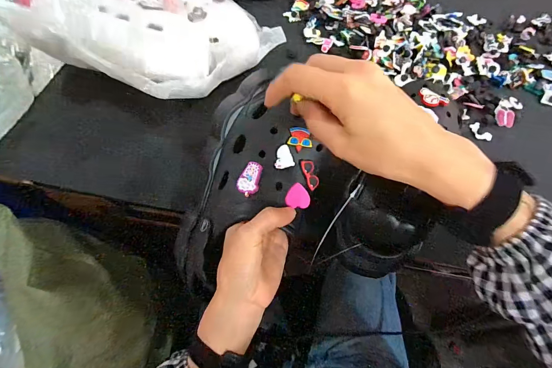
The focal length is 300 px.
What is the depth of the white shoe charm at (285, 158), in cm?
30.3
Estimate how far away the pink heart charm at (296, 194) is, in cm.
31.0
